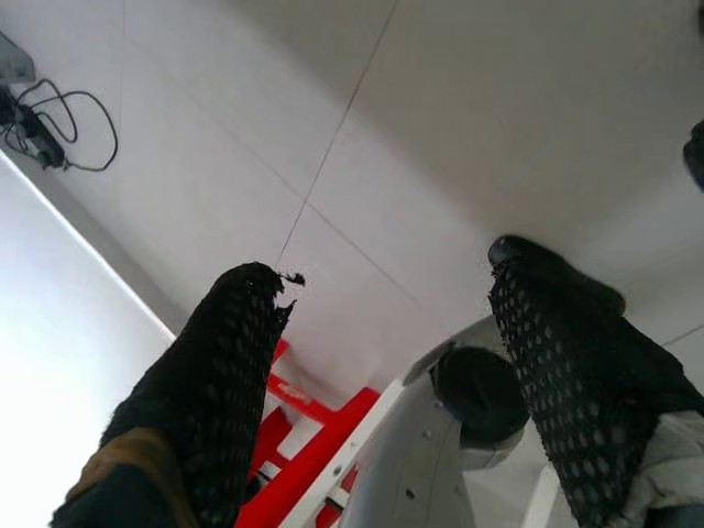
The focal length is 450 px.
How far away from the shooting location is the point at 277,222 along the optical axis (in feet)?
3.123

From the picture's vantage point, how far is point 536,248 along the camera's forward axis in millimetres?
666

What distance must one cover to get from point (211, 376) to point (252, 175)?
910 millimetres

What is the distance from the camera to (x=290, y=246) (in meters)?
0.964

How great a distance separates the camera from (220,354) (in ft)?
0.226

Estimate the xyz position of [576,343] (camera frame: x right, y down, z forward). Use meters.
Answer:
(0.034, 0.013, 0.067)

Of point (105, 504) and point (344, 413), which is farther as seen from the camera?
point (344, 413)

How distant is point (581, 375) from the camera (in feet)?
0.214

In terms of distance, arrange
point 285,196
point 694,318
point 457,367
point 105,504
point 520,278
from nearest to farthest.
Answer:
point 105,504
point 520,278
point 457,367
point 694,318
point 285,196

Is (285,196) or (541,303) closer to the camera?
(541,303)

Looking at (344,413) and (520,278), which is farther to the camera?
(344,413)

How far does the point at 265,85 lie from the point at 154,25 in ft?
1.021

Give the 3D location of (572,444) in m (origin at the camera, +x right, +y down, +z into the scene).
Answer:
(0.034, 0.029, 0.067)

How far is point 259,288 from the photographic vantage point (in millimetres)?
87

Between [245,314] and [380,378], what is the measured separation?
3.093 ft

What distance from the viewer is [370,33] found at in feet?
2.160

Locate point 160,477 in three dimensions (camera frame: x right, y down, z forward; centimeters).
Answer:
(-2.8, 3.2, 6.4)

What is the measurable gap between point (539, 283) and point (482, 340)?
0.358 meters

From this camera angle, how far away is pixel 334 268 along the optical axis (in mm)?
914

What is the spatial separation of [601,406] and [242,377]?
54 mm

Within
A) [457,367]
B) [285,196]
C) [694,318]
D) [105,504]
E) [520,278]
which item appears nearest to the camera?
[105,504]

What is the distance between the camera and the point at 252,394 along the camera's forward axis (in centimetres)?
7.4

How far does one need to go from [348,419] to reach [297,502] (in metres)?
0.196
